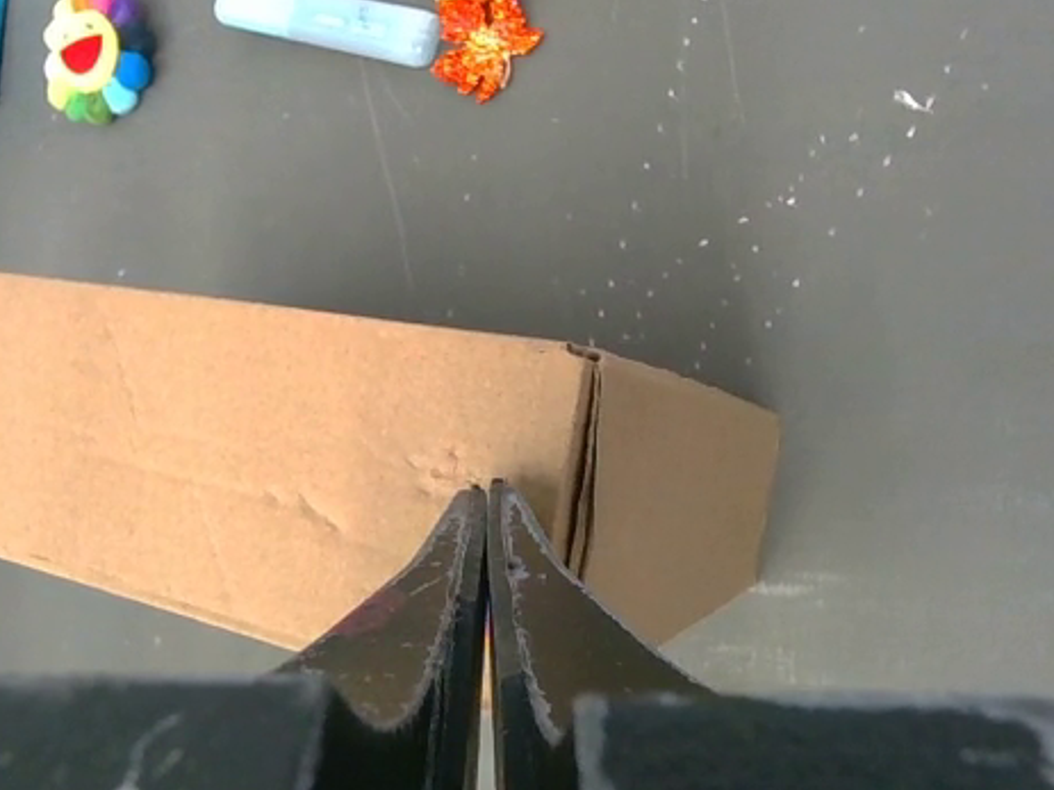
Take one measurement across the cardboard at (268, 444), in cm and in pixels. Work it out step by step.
Actual span: about 6.1 cm
Edge pixels: (244, 630), (286, 310)
Apparent span = sqrt((286 - 244)^2 + (630 - 310)^2) = 323 px
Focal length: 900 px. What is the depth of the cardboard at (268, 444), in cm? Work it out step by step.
Depth = focal length * actual span / apparent span = 900 * 6.1 / 323 = 17.0 cm
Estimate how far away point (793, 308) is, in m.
0.309
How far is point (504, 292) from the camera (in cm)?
35.8
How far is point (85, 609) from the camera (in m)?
0.452
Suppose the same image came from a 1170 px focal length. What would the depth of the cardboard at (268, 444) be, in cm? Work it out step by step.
Depth = focal length * actual span / apparent span = 1170 * 6.1 / 323 = 22.1 cm
